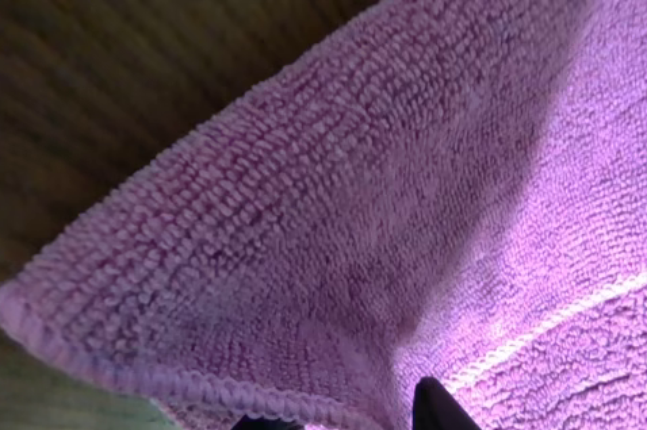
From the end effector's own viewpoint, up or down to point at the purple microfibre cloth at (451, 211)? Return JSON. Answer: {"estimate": "up"}
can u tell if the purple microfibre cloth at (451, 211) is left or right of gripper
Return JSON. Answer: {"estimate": "right"}
